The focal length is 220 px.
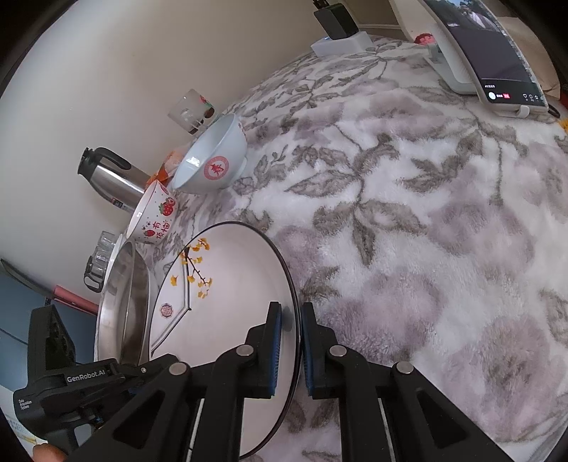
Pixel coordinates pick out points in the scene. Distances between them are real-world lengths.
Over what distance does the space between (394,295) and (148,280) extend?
0.24 meters

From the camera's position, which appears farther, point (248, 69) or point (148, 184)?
point (148, 184)

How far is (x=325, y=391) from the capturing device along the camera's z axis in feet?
0.20

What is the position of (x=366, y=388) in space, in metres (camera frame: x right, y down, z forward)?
(0.025, 0.043, 0.055)

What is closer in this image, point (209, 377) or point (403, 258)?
point (209, 377)

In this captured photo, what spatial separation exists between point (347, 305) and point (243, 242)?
88 mm

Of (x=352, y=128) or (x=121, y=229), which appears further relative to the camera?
(x=121, y=229)

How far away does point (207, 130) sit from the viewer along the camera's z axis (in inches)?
10.05

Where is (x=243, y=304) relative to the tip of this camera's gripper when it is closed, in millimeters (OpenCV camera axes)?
(-34, 4, 28)

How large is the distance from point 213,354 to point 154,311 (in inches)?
3.57

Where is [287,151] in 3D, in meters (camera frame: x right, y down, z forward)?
(0.000, -0.099, 0.204)

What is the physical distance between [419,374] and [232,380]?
0.07m

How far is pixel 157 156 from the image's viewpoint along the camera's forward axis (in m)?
0.55

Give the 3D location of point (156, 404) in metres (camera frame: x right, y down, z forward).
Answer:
(-0.044, 0.051, 0.049)

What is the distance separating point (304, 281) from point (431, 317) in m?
0.08

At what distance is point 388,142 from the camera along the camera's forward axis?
0.443 ft

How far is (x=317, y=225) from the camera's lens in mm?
146

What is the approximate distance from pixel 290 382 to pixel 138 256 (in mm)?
225

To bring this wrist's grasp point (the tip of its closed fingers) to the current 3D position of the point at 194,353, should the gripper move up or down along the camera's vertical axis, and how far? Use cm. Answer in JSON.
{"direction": "down", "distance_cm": 5.8}

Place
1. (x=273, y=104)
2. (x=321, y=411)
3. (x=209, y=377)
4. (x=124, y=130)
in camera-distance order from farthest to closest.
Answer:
1. (x=124, y=130)
2. (x=273, y=104)
3. (x=321, y=411)
4. (x=209, y=377)

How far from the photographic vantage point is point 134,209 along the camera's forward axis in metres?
0.50

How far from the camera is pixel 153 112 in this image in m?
0.43

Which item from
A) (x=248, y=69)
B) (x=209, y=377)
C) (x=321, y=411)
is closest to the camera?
(x=209, y=377)

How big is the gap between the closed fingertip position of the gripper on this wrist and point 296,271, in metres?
0.03

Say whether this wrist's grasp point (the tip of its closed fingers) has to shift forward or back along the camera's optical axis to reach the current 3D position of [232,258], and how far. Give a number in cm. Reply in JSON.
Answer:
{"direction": "forward", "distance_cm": 4.6}

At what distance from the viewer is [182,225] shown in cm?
29.6

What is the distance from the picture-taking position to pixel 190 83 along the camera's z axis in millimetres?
401
